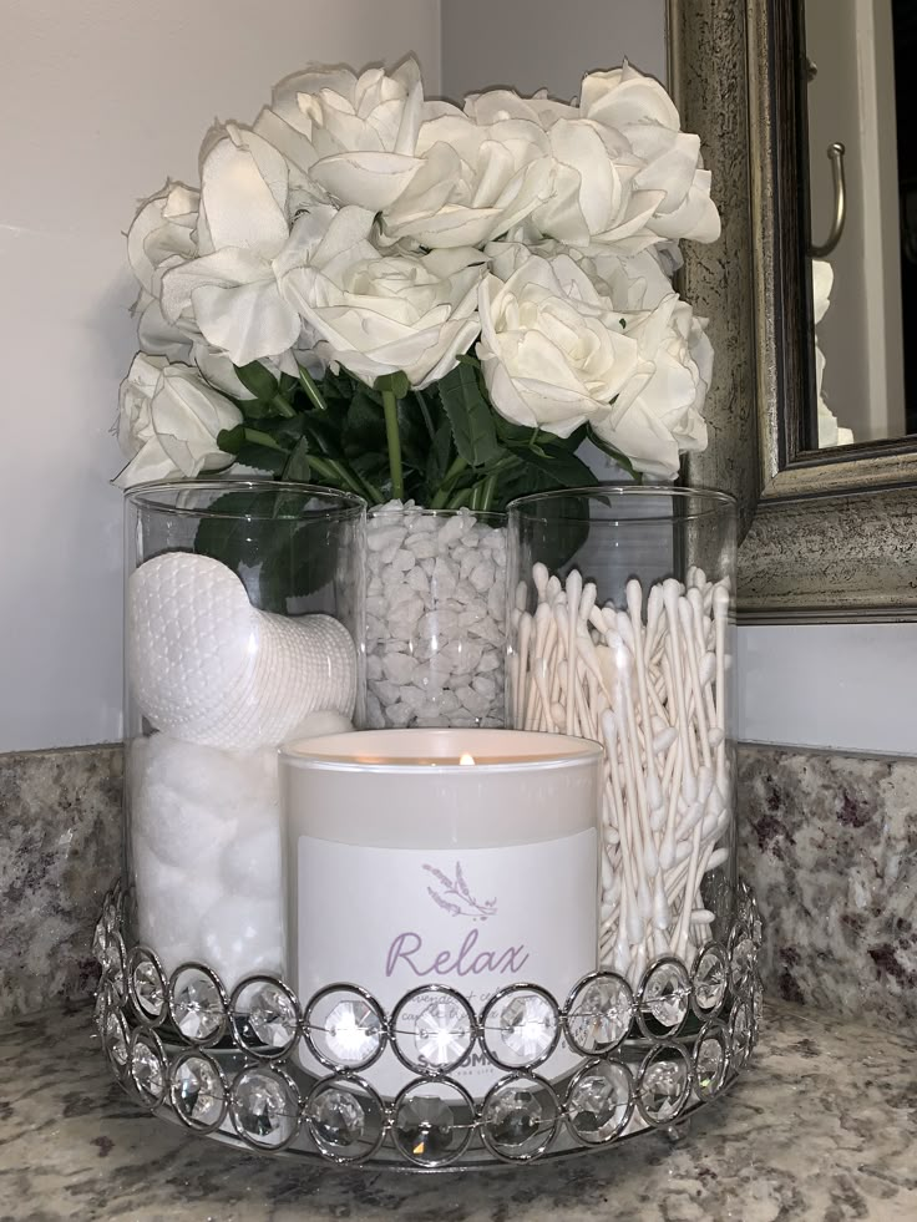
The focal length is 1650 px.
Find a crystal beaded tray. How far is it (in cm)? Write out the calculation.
Pixel: (432, 1110)
Edge pixels: (109, 1060), (746, 1055)
Apparent size = √((746 − 109)² + (1060 − 1055)²) = 637 px
Real size ≈ 19.1 cm
Depth = focal length × real size / apparent size = 1650 × 19.1 / 637 = 49.5 cm
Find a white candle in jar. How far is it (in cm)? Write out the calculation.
Pixel: (442, 873)
Edge pixels: (288, 833), (597, 913)
Apparent size = √((597 − 288)² + (913 − 833)²) = 319 px
Real size ≈ 9.5 cm
Depth = focal length × real size / apparent size = 1650 × 9.5 / 319 = 49.1 cm
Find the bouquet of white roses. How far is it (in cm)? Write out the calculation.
Pixel: (422, 294)
Edge pixels: (138, 329), (717, 234)
Apparent size = √((717 − 138)² + (329 − 234)²) = 587 px
Real size ≈ 21.3 cm
Depth = focal length × real size / apparent size = 1650 × 21.3 / 587 = 59.9 cm
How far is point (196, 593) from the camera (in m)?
0.54
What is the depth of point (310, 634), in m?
0.56
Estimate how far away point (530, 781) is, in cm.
49.1
